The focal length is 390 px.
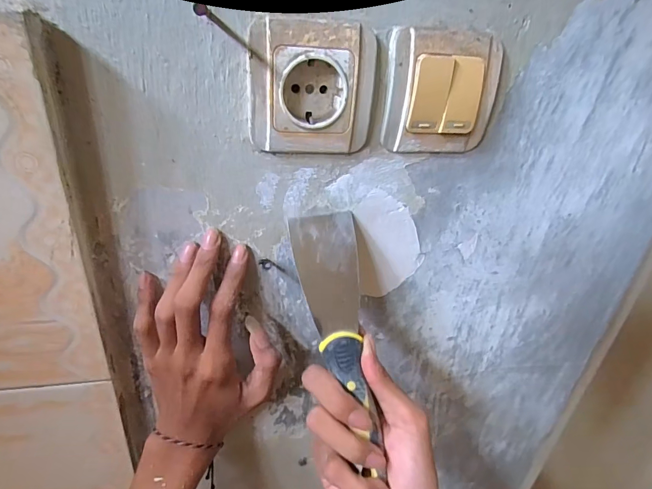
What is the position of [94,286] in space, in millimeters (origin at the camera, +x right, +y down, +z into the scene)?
(-162, 29, 276)

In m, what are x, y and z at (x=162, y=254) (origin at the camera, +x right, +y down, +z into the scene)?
(-0.121, 0.008, 0.292)

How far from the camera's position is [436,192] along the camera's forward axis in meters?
0.316

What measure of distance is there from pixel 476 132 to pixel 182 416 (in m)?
0.318

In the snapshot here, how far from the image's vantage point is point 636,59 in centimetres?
29.8

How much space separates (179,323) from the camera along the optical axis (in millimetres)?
279

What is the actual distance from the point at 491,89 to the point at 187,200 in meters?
0.226

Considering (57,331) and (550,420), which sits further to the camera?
(550,420)

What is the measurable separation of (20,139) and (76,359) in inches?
6.35

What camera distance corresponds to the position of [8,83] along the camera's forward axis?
206mm

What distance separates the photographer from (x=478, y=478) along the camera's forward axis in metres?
0.553

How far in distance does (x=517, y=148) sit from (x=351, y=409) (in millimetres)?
235

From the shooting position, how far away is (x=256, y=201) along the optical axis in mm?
286

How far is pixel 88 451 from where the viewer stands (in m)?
0.339

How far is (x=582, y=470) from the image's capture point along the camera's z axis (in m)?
1.183

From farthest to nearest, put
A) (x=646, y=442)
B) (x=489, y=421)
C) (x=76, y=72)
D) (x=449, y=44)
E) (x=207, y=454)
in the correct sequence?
1. (x=646, y=442)
2. (x=489, y=421)
3. (x=207, y=454)
4. (x=449, y=44)
5. (x=76, y=72)

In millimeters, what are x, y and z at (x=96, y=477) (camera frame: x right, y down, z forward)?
(-208, 211, 356)

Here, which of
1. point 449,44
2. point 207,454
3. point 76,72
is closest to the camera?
point 76,72

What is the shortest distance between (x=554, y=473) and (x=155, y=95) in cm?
153.2

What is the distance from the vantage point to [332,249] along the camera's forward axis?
0.296m

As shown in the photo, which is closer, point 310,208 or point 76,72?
point 76,72

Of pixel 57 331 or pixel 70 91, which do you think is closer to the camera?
pixel 70 91

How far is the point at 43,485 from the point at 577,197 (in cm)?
54.1
